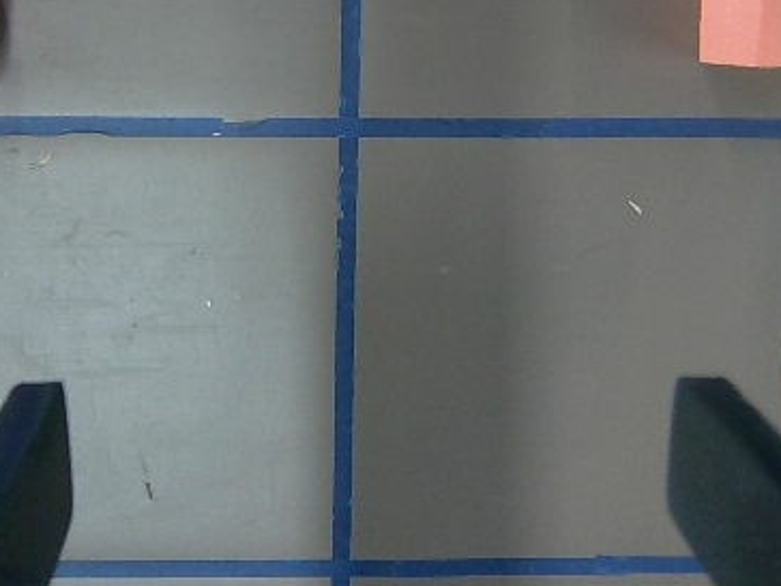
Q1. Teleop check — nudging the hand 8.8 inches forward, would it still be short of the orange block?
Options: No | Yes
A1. Yes

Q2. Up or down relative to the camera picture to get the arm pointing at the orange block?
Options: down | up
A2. up

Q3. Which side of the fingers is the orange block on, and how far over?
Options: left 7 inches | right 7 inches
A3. right 7 inches

